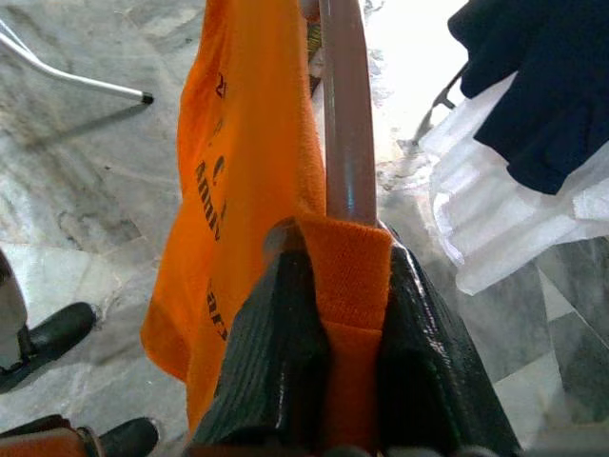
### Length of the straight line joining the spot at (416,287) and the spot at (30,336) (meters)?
0.761 m

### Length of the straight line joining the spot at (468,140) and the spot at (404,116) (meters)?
0.386 m

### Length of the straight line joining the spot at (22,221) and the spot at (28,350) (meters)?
0.288 m

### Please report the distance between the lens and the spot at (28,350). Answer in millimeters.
622 mm

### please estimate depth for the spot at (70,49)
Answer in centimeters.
98.6 cm

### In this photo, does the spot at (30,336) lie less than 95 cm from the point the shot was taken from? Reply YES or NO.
YES

